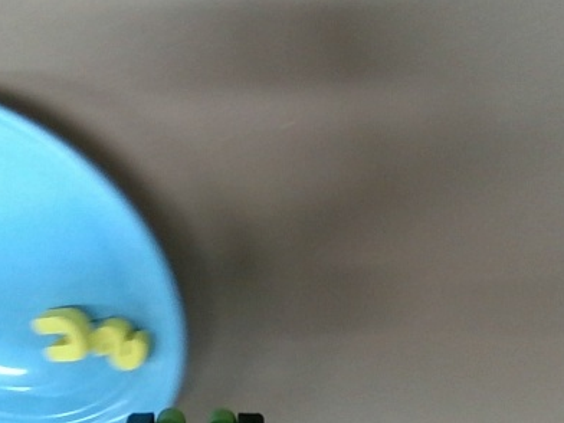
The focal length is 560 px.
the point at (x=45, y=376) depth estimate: 25.1 cm.
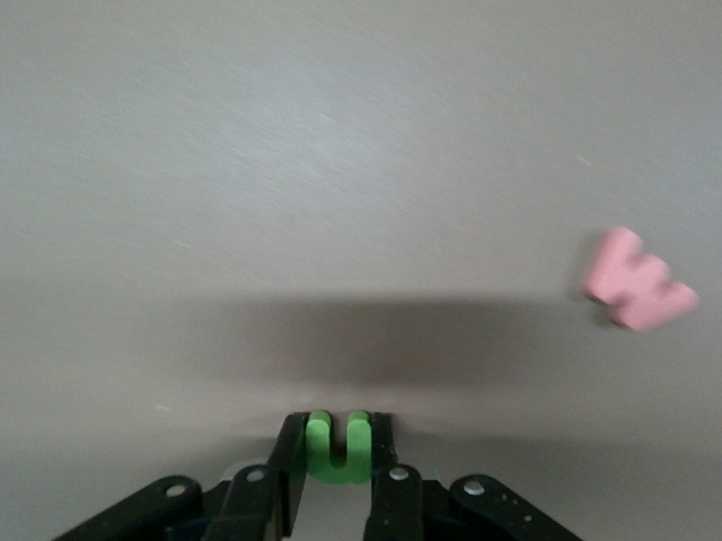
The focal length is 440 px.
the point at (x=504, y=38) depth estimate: 14.7 cm.
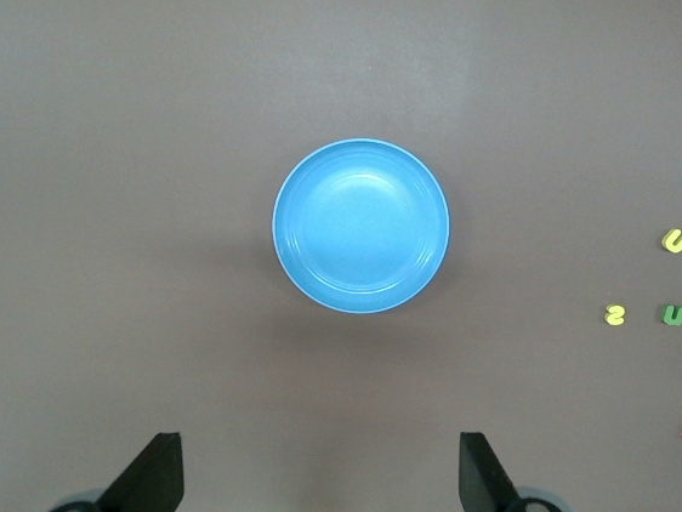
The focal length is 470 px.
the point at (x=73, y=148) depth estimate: 54.3 cm.
